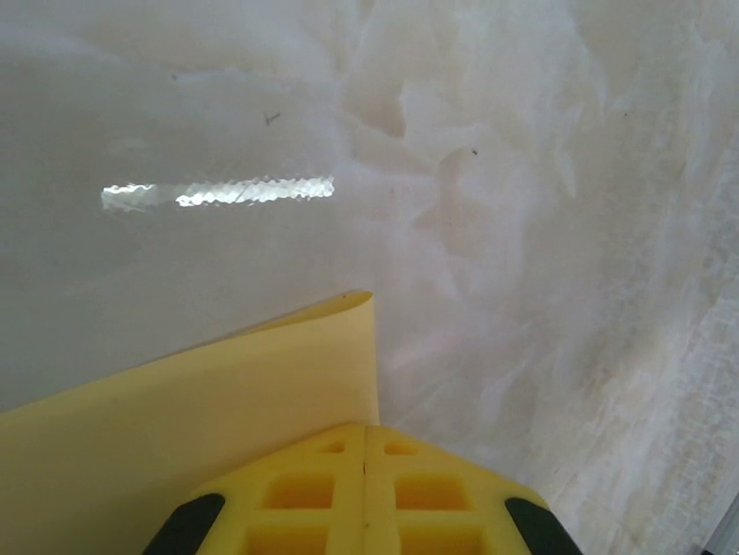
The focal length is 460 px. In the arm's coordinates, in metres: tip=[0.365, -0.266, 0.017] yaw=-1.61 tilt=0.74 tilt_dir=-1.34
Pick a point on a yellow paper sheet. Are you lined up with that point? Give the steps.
Yellow paper sheet: at (101, 457)
Going straight down, the gripper lands at: (360, 443)
Error right in the picture ~ -0.047 m
Error up in the picture ~ 0.018 m (as if seen from straight overhead; perspective puts the point's pixel below the landing spot)
Picture right, in the arm's axes = (cos(yaw), sin(yaw)) = (cos(-1.61), sin(-1.61)) = (-0.039, -0.999)
Picture up, in the arm's axes = (-sin(yaw), cos(yaw)) = (0.999, -0.039)
Move = error right * picture right + error up * picture up = -0.047 * (-0.039, -0.999) + 0.018 * (0.999, -0.039) = (0.020, 0.046) m
Goal = tip + move = (0.365, -0.266) + (0.020, 0.046) = (0.385, -0.220) m
Length of the move = sqrt(0.020**2 + 0.046**2) = 0.050 m
Lined up (within 0.02 m)? 0.050 >= 0.02, so no
